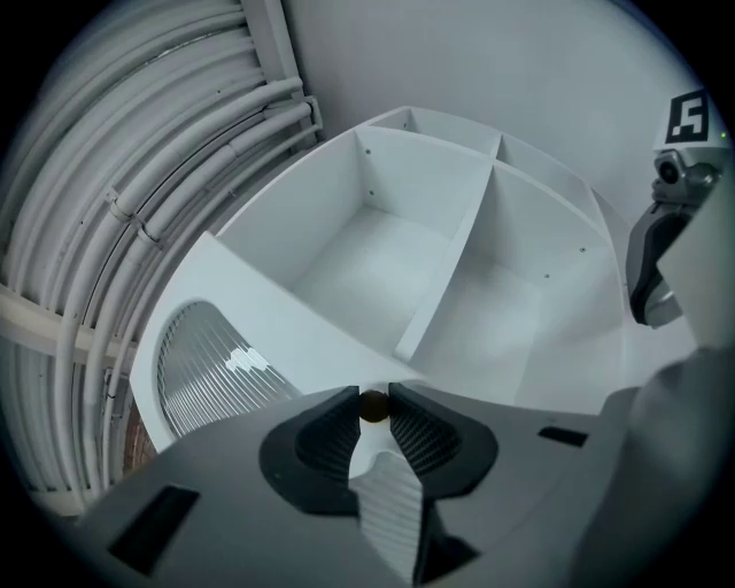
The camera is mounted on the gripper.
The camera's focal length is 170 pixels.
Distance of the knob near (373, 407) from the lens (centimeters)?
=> 9.9 centimeters
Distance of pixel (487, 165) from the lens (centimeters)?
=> 23.5 centimeters
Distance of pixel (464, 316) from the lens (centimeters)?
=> 37.7 centimeters
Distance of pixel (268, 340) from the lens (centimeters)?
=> 13.0 centimeters
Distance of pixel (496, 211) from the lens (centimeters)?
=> 31.3 centimeters
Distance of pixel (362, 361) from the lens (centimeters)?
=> 12.2 centimeters
